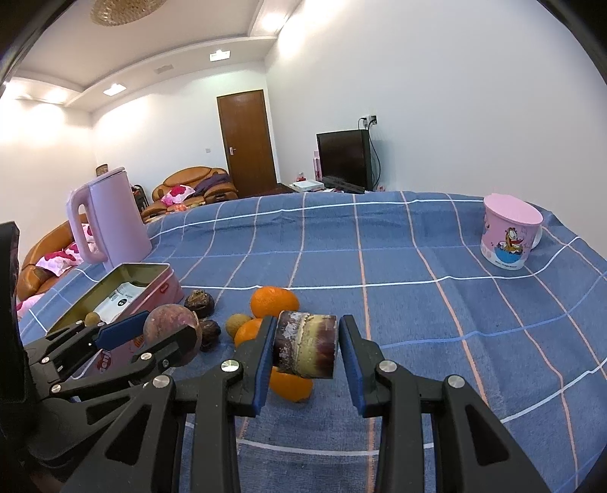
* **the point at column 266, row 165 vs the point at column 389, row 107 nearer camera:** point at column 389, row 107
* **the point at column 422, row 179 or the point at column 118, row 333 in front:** point at column 118, row 333
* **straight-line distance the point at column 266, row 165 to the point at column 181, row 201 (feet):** 6.2
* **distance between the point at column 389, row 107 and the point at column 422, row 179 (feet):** 1.8
